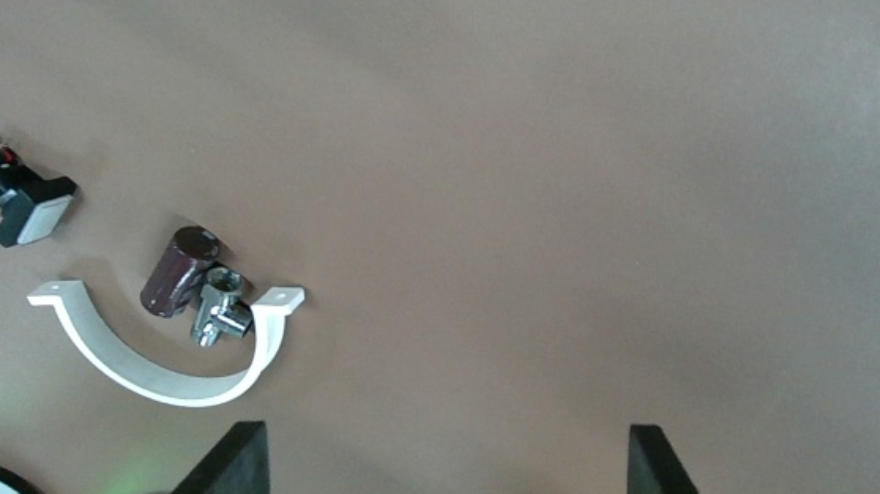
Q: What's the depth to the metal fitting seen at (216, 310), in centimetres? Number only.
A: 40.3
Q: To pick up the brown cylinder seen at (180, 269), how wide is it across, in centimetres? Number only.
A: 2.9
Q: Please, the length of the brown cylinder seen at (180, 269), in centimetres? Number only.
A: 6.6
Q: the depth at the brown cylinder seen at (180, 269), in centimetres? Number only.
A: 38.4
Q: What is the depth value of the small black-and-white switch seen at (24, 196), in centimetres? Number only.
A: 37.8
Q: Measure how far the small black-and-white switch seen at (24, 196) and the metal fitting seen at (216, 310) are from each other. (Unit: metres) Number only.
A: 0.135
